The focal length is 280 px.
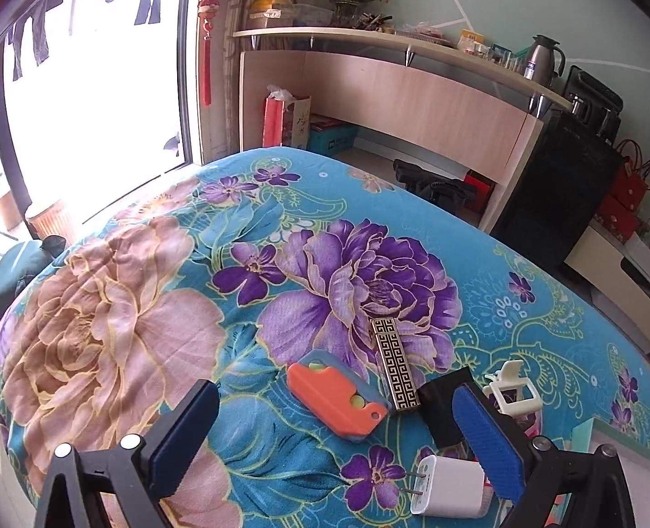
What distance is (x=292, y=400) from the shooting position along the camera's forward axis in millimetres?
179

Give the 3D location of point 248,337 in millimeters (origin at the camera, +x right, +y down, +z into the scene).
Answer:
(-61, 57, 211)

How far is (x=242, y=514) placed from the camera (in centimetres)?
11.4

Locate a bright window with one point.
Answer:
(99, 114)

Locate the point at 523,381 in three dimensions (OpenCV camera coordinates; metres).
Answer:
(0.171, 0.095, 0.181)

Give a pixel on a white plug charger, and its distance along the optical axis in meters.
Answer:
(450,487), 0.119 meters

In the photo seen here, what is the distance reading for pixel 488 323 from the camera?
0.245 meters

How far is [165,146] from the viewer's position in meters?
1.352

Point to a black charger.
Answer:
(443, 400)

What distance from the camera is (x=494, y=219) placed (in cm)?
84.5

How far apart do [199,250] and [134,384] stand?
14.2 centimetres

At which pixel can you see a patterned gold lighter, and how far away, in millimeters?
(395, 364), 195 millimeters

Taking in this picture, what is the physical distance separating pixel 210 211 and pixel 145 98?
4.513 feet

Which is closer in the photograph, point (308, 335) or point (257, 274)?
point (308, 335)

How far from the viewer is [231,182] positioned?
0.370 meters

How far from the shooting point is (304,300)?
0.798 feet

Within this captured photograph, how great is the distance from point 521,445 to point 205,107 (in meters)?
1.538

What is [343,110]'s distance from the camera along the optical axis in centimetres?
139.9

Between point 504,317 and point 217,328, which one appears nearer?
point 217,328

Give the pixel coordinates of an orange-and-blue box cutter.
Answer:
(336, 405)

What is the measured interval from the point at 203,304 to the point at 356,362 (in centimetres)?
13.9

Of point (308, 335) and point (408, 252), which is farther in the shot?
point (408, 252)
